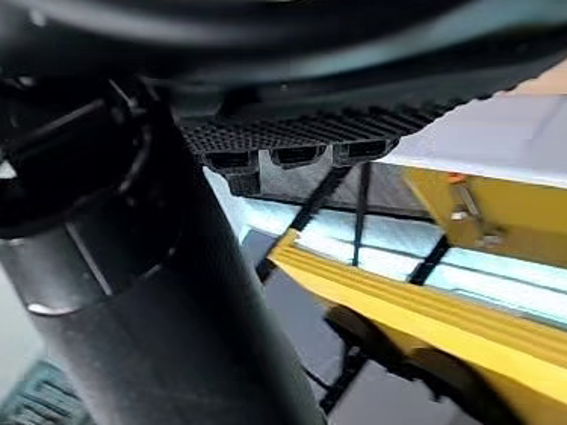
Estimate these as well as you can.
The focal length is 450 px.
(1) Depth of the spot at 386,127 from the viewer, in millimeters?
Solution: Somewhere near 83 mm.
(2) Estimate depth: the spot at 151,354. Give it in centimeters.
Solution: 5.9 cm from the camera.
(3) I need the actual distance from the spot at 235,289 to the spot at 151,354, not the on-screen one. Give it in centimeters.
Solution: Somewhere around 1.5 cm.
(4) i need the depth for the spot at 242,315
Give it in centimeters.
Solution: Its depth is about 6.6 cm.
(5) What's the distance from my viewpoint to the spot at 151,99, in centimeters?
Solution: Estimated at 5.7 cm.
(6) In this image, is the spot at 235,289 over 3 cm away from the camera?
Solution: yes
